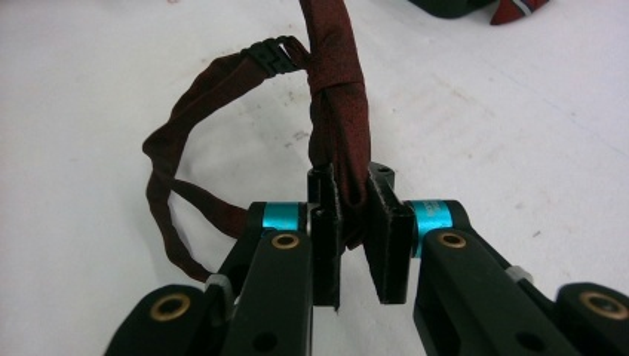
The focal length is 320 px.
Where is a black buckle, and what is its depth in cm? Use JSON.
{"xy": [267, 54], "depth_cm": 11.4}
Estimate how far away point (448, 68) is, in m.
0.213
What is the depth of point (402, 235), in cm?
7.8
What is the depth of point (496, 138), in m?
0.180
